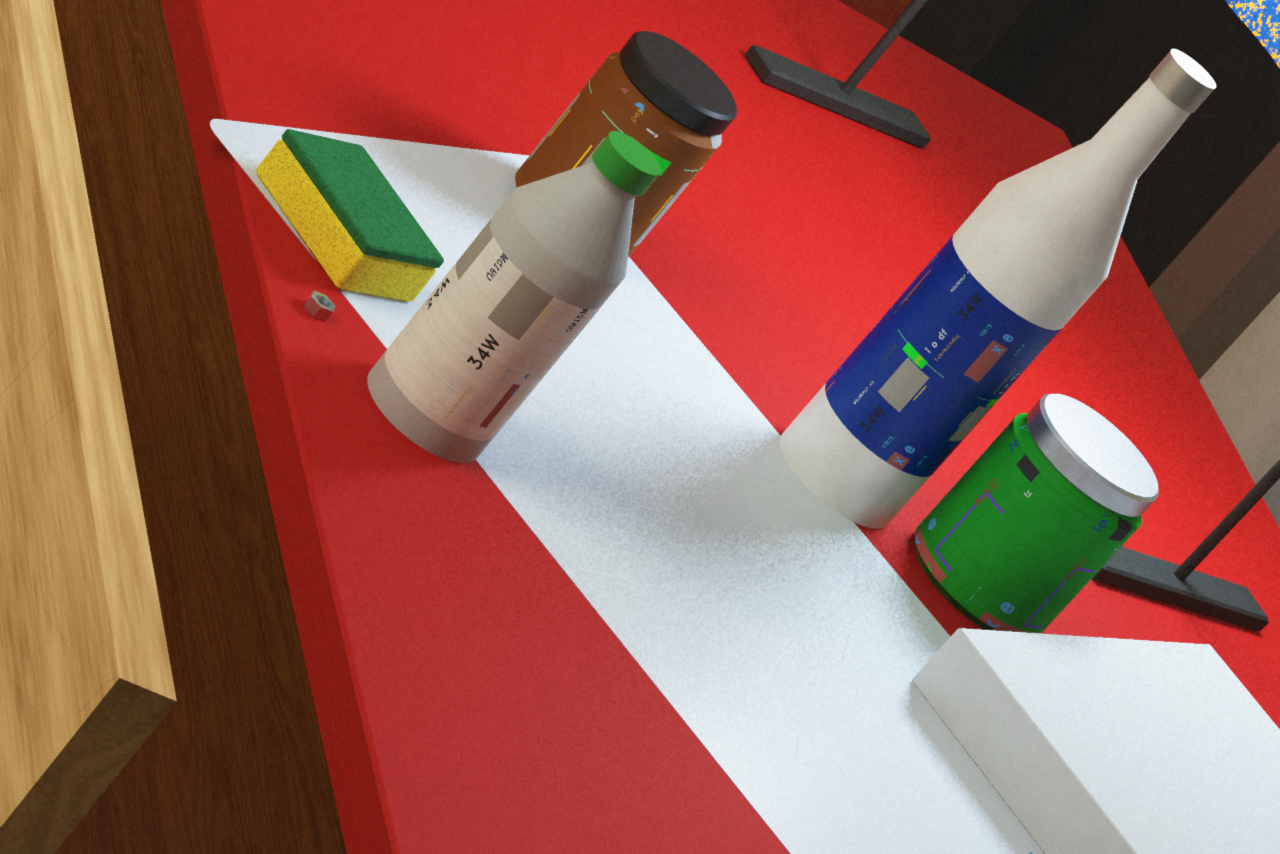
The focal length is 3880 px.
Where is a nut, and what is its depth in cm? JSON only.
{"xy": [319, 306], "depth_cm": 185.5}
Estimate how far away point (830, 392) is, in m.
2.080
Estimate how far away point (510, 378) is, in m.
1.811
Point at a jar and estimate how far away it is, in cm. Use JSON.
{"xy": [1036, 516], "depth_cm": 205.2}
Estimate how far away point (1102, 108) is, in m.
4.578
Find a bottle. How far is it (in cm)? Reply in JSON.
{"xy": [982, 310], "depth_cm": 202.5}
